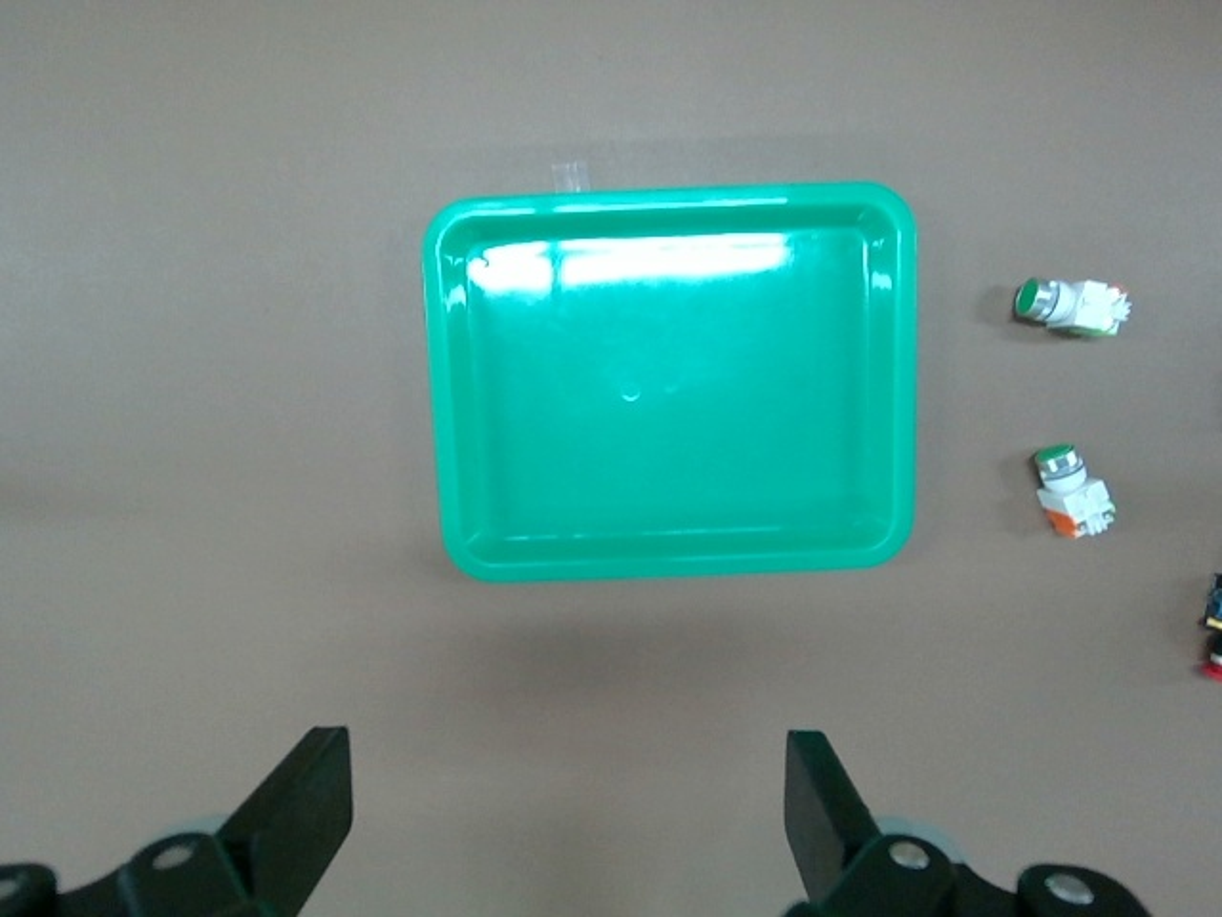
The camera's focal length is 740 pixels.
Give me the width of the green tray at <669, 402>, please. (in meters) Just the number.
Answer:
0.343
